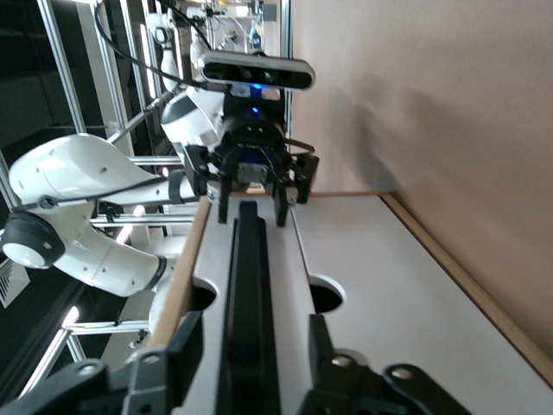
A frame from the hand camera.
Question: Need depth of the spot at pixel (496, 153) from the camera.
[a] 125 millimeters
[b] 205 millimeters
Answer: b

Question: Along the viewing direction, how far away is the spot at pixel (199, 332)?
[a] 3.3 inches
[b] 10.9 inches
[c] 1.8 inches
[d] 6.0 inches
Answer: d

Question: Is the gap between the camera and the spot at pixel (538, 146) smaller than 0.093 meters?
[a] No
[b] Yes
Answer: a

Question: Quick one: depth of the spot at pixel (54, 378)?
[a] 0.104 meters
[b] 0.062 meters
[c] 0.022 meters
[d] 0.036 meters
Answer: a

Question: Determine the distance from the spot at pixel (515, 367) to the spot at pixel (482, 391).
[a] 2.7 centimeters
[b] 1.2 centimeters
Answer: a

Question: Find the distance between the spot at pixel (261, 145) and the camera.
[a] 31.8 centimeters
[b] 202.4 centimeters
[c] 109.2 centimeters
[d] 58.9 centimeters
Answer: a

